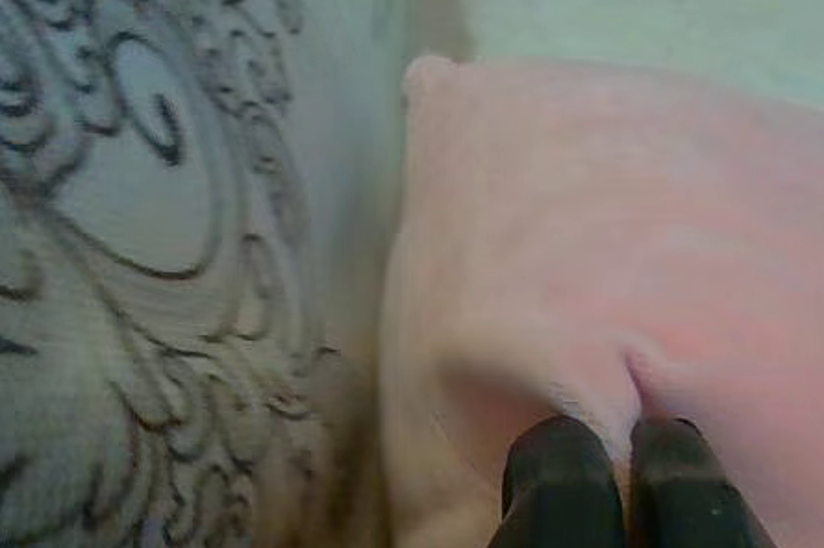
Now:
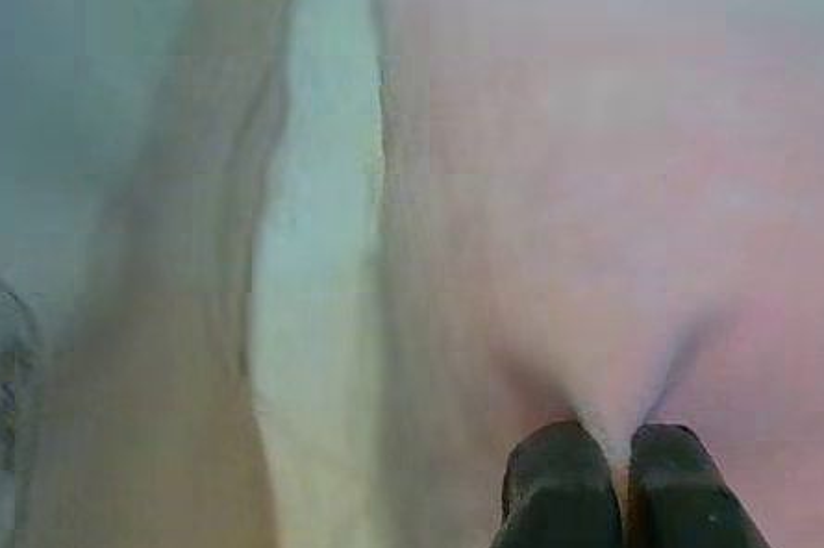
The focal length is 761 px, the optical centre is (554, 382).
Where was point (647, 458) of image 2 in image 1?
on the gripper
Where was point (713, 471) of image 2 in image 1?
on the gripper
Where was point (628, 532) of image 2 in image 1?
on the gripper
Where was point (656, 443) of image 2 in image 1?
on the gripper
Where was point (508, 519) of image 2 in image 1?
on the gripper
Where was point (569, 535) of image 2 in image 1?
on the gripper
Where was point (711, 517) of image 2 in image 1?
on the gripper
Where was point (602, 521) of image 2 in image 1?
on the gripper
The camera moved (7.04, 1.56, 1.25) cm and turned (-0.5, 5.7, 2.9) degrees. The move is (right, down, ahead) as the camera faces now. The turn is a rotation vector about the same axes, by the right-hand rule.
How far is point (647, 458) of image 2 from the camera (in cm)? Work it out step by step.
Same point in image 1: it moves with the camera, so can't triangulate
Estimated depth ≈ 8.6 cm
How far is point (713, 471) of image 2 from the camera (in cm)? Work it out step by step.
Same point in image 1: it moves with the camera, so can't triangulate
Estimated depth ≈ 8.4 cm
